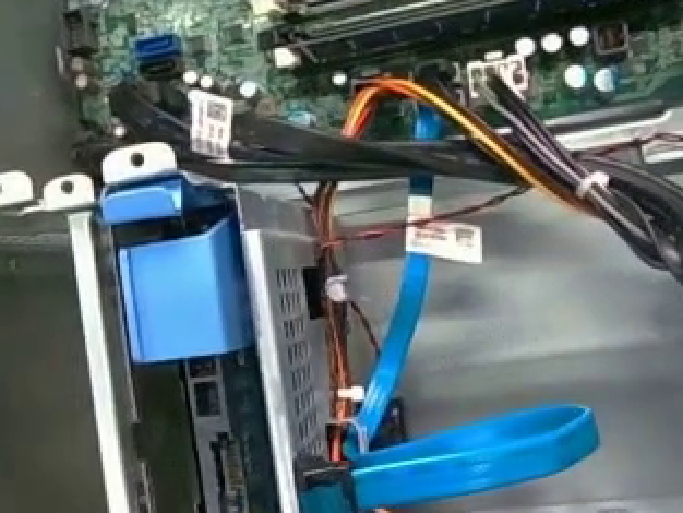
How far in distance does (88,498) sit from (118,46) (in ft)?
0.575

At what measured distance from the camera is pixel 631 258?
1.076ft

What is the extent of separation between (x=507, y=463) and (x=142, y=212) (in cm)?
9.8

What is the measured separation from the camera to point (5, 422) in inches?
10.03

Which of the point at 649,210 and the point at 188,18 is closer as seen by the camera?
the point at 649,210

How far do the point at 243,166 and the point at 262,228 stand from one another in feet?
0.197

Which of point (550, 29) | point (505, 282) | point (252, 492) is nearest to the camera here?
point (252, 492)

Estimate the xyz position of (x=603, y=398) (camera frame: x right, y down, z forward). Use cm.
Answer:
(9.6, 5.2, 32.9)

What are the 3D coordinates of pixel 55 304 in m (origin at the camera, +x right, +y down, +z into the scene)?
(-0.103, 0.017, 0.303)

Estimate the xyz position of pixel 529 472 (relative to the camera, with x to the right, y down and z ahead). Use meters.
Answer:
(0.041, 0.048, 0.196)

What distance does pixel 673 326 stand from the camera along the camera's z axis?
32.5 cm

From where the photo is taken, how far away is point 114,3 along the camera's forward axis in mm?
342

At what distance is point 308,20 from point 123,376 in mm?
176

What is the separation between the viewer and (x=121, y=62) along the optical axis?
34.1 cm

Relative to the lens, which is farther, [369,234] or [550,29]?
[369,234]

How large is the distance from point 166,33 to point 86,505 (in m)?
0.181

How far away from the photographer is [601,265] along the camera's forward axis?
0.330 m

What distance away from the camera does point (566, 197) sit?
10.31 inches

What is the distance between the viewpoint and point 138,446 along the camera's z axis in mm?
196

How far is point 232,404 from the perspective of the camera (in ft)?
0.635

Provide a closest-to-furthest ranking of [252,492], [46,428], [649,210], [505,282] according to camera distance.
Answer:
1. [252,492]
2. [649,210]
3. [46,428]
4. [505,282]

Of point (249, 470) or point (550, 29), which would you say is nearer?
point (249, 470)

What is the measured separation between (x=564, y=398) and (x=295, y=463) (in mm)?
161
